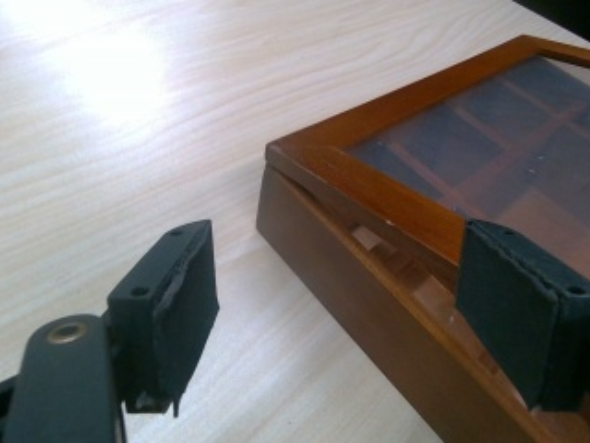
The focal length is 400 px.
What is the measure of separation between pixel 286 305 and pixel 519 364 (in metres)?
0.14

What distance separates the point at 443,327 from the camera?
151 millimetres

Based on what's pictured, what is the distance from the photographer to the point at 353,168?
18.0cm

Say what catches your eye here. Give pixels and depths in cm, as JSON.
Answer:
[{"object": "lid", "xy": [369, 174], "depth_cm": 17.7}]

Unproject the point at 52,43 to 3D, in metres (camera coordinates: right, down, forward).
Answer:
(-0.180, -0.132, 0.297)

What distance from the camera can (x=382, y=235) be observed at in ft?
0.52

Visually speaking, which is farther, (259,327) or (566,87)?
(566,87)

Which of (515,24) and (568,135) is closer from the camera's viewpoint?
(568,135)

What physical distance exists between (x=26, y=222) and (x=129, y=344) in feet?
0.58

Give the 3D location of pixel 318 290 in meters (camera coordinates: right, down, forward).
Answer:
(0.012, 0.035, 0.201)

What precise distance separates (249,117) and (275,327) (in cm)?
15.6

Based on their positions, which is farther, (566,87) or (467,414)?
(566,87)

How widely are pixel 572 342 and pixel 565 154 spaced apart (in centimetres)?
20.6

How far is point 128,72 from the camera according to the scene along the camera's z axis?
0.29 m

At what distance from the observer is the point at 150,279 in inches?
2.74

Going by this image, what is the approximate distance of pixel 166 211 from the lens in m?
0.22

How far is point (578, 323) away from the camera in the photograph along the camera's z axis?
0.07 meters

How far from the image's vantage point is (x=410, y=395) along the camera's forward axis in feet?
0.58
